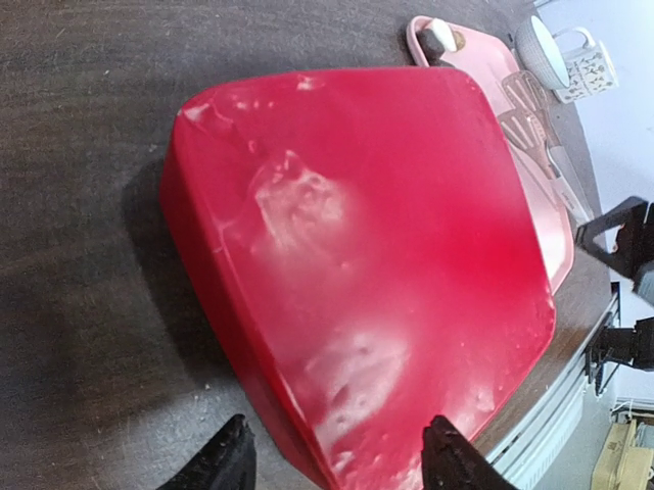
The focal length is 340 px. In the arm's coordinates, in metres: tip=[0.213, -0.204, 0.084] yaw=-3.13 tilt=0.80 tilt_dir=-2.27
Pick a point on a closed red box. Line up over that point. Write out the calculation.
Closed red box: at (358, 245)
Spot straight below the gripper: (318, 422)
Offset right in the image ≈ 0.015 m
Offset up in the image ≈ 0.060 m
Image right, in the arm's axes = (cos(yaw), sin(yaw)) = (cos(-3.13), sin(-3.13)) = (-1.000, -0.012)
Image up, in the arm's axes = (-sin(yaw), cos(yaw)) = (0.012, -1.000)
Move = offset right * image right + offset up * image up = 0.015 * (-1.000, -0.012) + 0.060 * (0.012, -1.000) = (-0.014, -0.060) m
Target = tip + move = (0.213, -0.204) + (-0.014, -0.060) = (0.199, -0.264) m
Length of the move = sqrt((-0.014)^2 + (-0.060)^2) = 0.062 m
Lined up before the move (within 0.02 m)? 0.062 >= 0.02, so no
